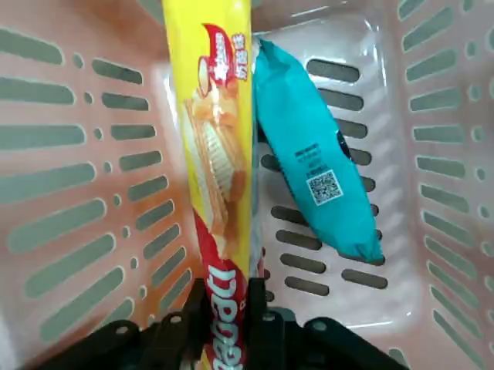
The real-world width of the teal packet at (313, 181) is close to 3.5cm.
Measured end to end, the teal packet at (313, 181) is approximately 12.2cm.
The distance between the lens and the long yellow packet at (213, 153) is 10.0cm.
